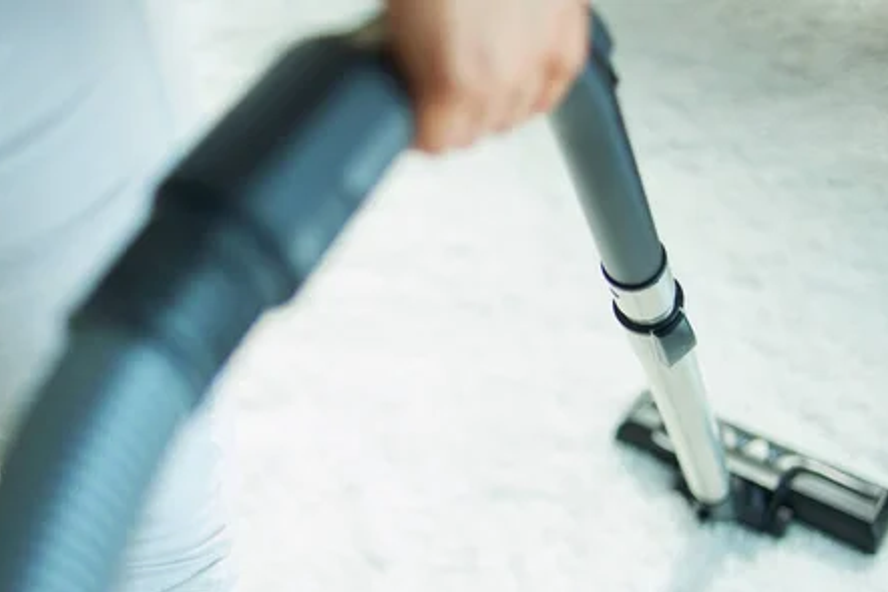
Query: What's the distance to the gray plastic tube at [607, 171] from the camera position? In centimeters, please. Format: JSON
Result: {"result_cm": 132.4}
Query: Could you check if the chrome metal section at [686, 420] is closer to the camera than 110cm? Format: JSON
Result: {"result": false}
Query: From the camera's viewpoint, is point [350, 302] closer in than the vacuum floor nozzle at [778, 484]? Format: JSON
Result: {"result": false}
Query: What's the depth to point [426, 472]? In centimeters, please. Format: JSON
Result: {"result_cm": 185.8}
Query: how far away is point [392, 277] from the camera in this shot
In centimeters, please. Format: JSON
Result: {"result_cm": 205.8}
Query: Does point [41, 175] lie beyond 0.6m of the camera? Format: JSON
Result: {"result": true}
